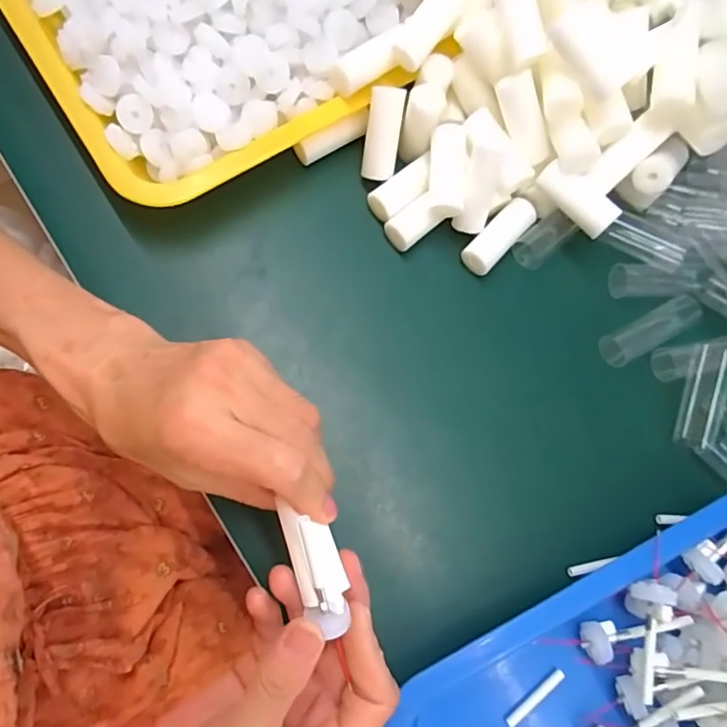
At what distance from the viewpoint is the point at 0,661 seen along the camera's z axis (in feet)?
0.771

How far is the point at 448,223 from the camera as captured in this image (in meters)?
0.352

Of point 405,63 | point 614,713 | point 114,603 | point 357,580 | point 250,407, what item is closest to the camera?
point 250,407

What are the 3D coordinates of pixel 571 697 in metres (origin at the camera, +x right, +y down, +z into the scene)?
(0.112, 0.181, 0.290)

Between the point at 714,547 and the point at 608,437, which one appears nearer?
the point at 714,547

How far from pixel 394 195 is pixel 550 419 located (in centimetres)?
17.0

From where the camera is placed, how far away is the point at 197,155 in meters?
0.322

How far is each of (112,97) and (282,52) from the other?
0.343 ft

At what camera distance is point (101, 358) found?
249mm

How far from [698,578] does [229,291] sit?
12.41 inches

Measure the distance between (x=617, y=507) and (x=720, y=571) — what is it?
5.7 centimetres

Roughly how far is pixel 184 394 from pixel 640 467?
27.4 centimetres

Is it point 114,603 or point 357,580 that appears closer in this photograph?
point 357,580

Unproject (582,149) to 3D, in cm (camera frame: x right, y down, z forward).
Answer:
(12.4, -12.2, 33.0)

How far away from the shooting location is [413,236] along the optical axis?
341mm

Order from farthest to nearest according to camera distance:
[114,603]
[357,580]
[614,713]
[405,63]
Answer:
[114,603] → [405,63] → [614,713] → [357,580]

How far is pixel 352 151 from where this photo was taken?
363 mm

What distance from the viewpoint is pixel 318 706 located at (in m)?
0.237

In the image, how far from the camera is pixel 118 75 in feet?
1.053

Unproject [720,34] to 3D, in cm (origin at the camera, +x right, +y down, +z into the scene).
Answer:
(19.2, -17.7, 32.1)

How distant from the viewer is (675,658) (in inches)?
11.31

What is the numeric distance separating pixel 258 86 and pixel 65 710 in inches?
16.51

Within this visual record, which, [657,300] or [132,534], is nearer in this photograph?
[657,300]
